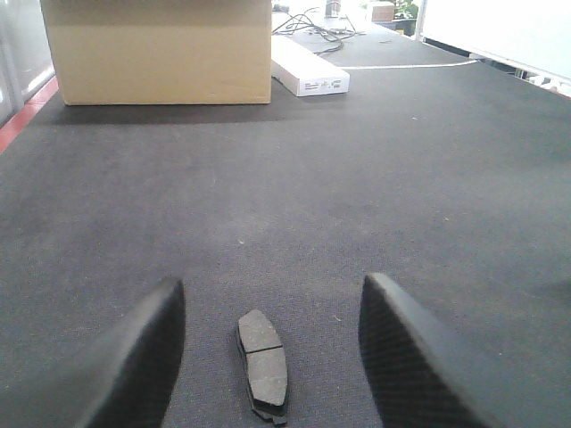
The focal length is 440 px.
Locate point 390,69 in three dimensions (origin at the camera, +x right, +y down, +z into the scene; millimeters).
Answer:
(350, -384, 1350)

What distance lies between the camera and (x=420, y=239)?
0.542m

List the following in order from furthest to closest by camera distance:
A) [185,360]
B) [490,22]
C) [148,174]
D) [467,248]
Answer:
1. [490,22]
2. [148,174]
3. [467,248]
4. [185,360]

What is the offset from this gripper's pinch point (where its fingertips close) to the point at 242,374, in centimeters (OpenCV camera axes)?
(-2.8, 11.8, 24.4)

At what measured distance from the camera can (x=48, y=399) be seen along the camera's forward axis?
0.064 metres

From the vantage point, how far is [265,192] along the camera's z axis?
641mm

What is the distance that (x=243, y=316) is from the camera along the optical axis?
0.420m

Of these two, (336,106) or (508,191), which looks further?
(336,106)

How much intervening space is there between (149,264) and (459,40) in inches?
59.43

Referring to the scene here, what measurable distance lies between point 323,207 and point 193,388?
0.316 meters

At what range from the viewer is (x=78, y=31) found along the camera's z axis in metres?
0.883

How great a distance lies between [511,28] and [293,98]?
0.782 meters

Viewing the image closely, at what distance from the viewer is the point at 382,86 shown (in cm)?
116.8

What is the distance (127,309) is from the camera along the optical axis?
0.425 m

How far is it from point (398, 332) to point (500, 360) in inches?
13.92

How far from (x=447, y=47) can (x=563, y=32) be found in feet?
1.975

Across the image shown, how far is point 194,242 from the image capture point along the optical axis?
0.524 metres

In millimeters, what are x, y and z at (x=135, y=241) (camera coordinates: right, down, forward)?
(-167, 55, 524)

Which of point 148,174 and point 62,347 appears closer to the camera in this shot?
point 62,347

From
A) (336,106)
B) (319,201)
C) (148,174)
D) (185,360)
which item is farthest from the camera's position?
(336,106)

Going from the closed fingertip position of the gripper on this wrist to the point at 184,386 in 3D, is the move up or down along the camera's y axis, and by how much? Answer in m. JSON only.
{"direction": "down", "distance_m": 0.123}

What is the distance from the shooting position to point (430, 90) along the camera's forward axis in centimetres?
115.1

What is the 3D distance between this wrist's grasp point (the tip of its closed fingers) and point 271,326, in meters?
0.286

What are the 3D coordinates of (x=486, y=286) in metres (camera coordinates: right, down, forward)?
(0.222, 0.097, 0.466)

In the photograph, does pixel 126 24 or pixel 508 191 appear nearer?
pixel 508 191

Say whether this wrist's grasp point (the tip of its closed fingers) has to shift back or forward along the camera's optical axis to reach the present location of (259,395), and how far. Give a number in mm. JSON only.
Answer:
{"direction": "forward", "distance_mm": 213}

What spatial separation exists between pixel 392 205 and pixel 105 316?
0.390 meters
